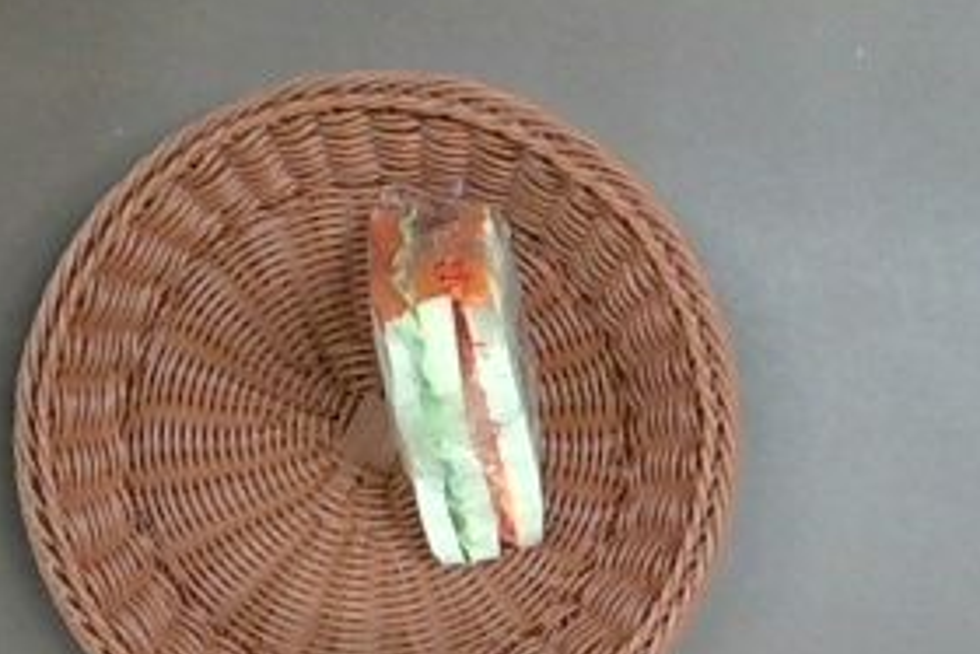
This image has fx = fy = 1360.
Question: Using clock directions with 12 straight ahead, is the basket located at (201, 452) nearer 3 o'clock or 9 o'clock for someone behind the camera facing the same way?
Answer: 9 o'clock

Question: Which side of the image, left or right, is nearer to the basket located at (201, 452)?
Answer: left

